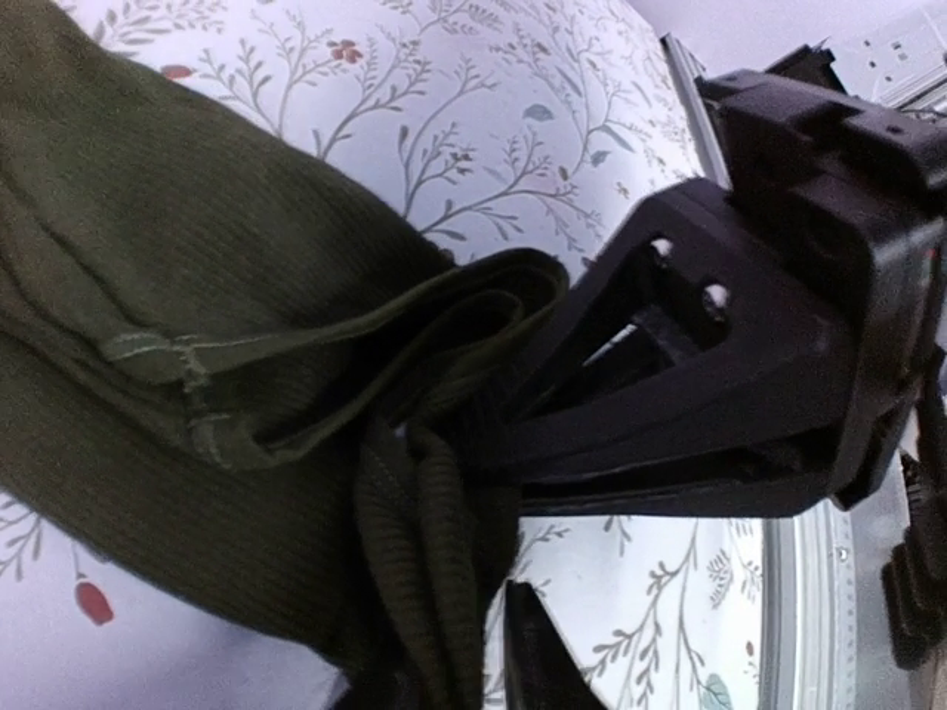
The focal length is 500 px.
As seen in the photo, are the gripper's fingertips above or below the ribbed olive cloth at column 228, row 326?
below
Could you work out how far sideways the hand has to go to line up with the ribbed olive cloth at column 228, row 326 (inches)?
left by 1.7
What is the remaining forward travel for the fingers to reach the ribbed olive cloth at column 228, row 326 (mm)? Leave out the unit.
16
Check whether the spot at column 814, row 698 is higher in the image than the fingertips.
no
